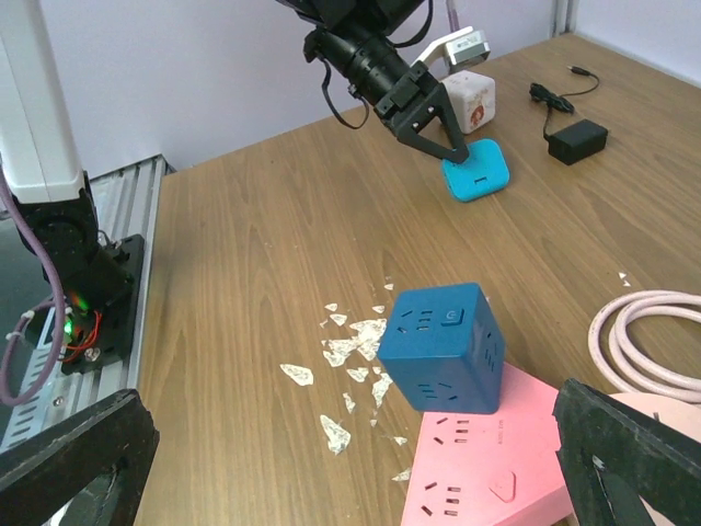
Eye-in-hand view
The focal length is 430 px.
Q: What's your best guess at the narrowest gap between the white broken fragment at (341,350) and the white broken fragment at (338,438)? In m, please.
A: around 0.044m
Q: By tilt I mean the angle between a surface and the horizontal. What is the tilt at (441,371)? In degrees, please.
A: around 84 deg
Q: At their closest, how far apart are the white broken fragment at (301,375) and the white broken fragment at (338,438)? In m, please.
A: around 0.032m
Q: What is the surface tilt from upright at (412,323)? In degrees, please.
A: around 70 deg
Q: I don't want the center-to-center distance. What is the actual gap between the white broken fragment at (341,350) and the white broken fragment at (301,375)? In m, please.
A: around 0.018m
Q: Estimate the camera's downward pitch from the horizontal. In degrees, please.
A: around 44 deg
